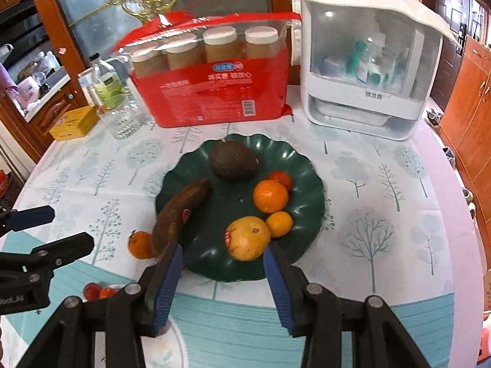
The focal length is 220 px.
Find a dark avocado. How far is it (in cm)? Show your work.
Location: (232, 160)
Edge pixels: (210, 163), (256, 157)
Apparent span = sqrt((256 - 210)**2 + (163 - 157)**2) = 46 px
Actual span ~ 7.0 cm
Distance from the camera = focal length * actual span / apparent span = 220 * 7.0 / 46 = 33.5 cm
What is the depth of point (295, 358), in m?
0.18
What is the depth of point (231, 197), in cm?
32.1
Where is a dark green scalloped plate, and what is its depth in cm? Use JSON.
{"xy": [228, 202], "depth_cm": 31.7}
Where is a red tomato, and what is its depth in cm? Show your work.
Location: (279, 176)
Edge pixels: (270, 172), (293, 185)
Apparent span = sqrt((293 - 270)**2 + (185 - 172)**2) = 26 px
Actual span ~ 3.7 cm
Distance from the camera = focal length * actual span / apparent span = 220 * 3.7 / 26 = 31.3 cm
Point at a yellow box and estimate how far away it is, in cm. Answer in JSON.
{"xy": [75, 123], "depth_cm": 50.5}
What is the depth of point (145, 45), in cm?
29.9
